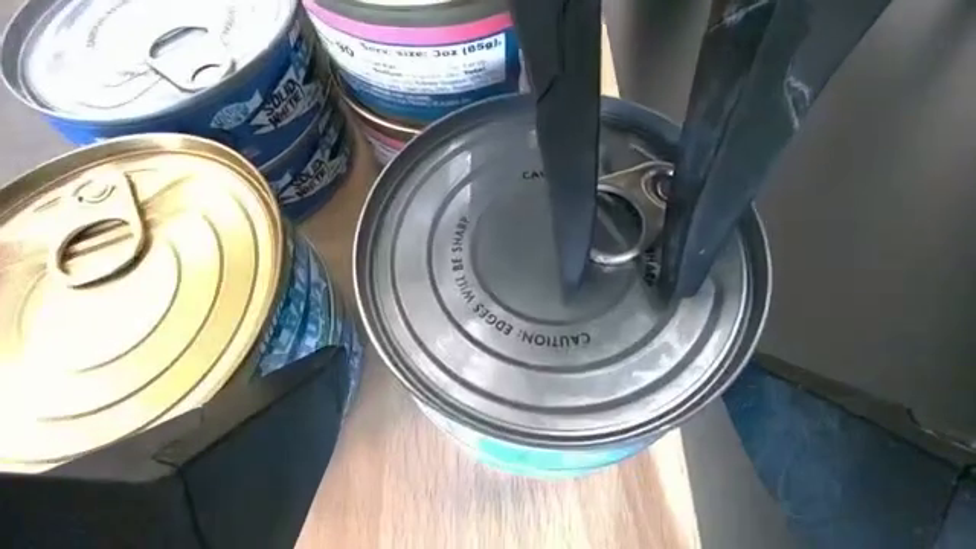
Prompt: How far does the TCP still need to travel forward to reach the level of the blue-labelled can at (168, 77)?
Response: Around 4.8 cm

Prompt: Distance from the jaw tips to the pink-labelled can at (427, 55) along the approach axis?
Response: Around 3.1 cm

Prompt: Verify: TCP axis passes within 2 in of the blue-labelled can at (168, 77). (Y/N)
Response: N

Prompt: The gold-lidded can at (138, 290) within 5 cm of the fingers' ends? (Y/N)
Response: N

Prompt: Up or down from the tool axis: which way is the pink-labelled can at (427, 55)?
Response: Up

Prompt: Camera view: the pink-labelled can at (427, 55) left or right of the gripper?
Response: Left

